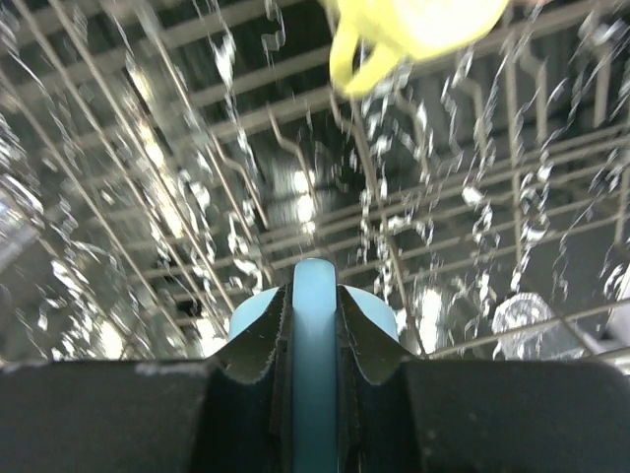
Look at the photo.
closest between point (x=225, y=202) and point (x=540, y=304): point (x=225, y=202)
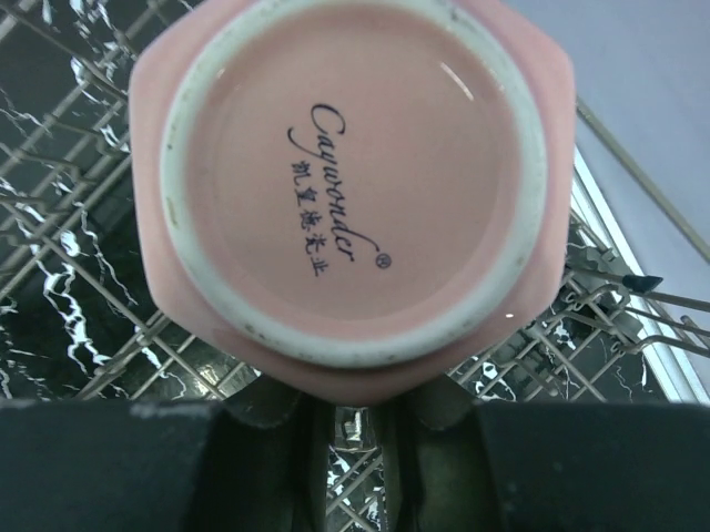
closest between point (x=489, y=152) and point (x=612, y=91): point (x=489, y=152)
